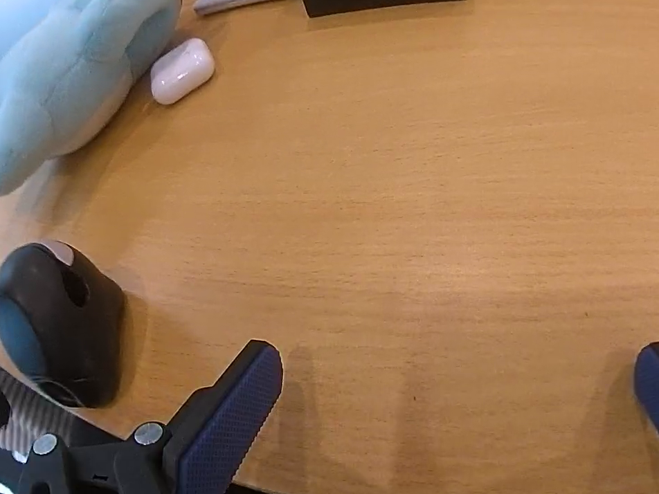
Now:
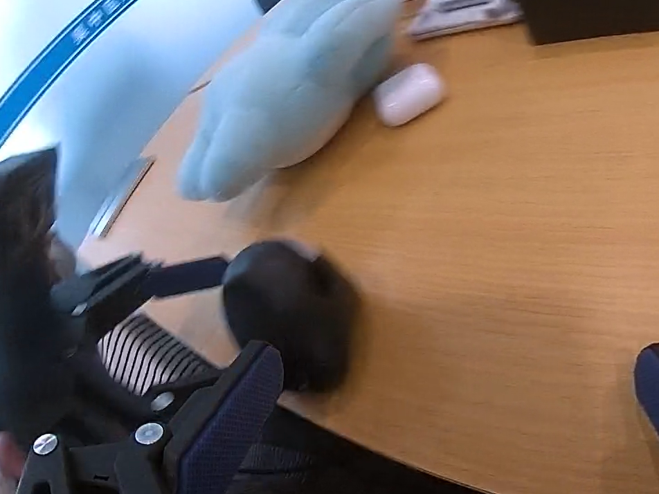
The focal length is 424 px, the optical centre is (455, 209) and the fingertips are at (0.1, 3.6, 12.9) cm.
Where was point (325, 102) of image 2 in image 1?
[98, 81]
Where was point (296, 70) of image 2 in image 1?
[72, 47]
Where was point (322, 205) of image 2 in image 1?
[97, 193]
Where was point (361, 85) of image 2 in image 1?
[138, 62]
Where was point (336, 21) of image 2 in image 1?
out of view
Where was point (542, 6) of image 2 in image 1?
out of view
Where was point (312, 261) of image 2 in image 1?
[69, 264]
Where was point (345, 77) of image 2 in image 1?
[119, 54]
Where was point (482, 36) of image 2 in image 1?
[264, 9]
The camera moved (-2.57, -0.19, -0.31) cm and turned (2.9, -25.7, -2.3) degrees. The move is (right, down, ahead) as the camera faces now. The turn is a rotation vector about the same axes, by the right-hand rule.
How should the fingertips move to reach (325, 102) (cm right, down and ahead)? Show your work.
In image 1: (98, 81)
Lens distortion: too large to triangulate
Depth: about 23.9 cm
Right of the camera: about -7.8 cm
Down from the camera: about -6.4 cm
From the fingertips = (right, down, depth) - fingertips = (-7.8, -6.4, 23.9) - (0.1, 3.6, 12.9) = (-7.9, -10.0, 11.0) cm
Between the fingers? no
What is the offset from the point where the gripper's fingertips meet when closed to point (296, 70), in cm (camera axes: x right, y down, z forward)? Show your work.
In image 1: (72, 47)
Lens distortion: too large to triangulate
Depth: about 22.7 cm
Right of the camera: about -9.3 cm
Down from the camera: about -8.2 cm
From the fingertips = (right, down, depth) - fingertips = (-9.3, -8.2, 22.7) - (0.1, 3.6, 12.9) = (-9.4, -11.8, 9.8) cm
Between the fingers? no
